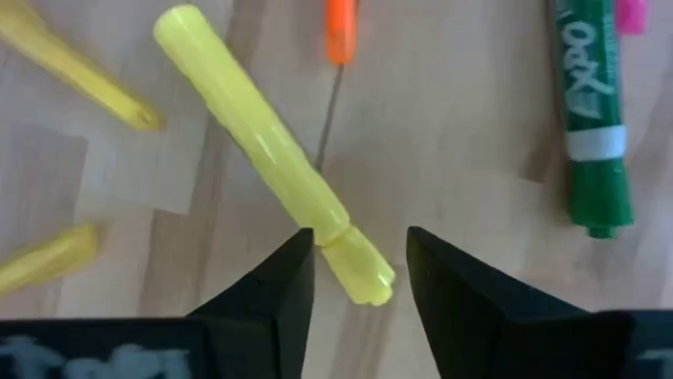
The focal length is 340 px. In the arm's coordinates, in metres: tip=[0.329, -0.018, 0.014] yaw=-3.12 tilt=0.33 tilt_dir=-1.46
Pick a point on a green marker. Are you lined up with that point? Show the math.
Green marker: at (591, 116)
Where the gripper would land: (365, 238)
Offset right in the picture ~ 0.077 m
Offset up in the picture ~ 0.042 m
Picture right, in the arm's axes = (cos(yaw), sin(yaw)) = (cos(-3.12), sin(-3.12)) = (-1.000, -0.022)
Picture up, in the arm's axes = (-sin(yaw), cos(yaw)) = (0.022, -1.000)
Move = offset right * picture right + offset up * picture up = 0.077 * (-1.000, -0.022) + 0.042 * (0.022, -1.000) = (-0.076, -0.044) m
Target = tip + move = (0.329, -0.018) + (-0.076, -0.044) = (0.253, -0.062) m
Length of the move = sqrt((-0.076)**2 + (-0.044)**2) = 0.088 m
Lined up (within 0.02 m)? 0.088 >= 0.02, so no
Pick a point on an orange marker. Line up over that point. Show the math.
Orange marker: at (339, 30)
Where the gripper would land: (365, 238)
Offset right in the picture ~ -0.009 m
Offset up in the picture ~ 0.073 m
Picture right, in the arm's axes = (cos(yaw), sin(yaw)) = (cos(-3.12), sin(-3.12)) = (-1.000, -0.022)
Picture up, in the arm's axes = (-sin(yaw), cos(yaw)) = (0.022, -1.000)
Move = offset right * picture right + offset up * picture up = -0.009 * (-1.000, -0.022) + 0.073 * (0.022, -1.000) = (0.011, -0.073) m
Target = tip + move = (0.329, -0.018) + (0.011, -0.073) = (0.340, -0.091) m
Length of the move = sqrt(0.011**2 + (-0.073)**2) = 0.074 m
Lined up to begin with (within 0.02 m)? 0.074 >= 0.02, so no
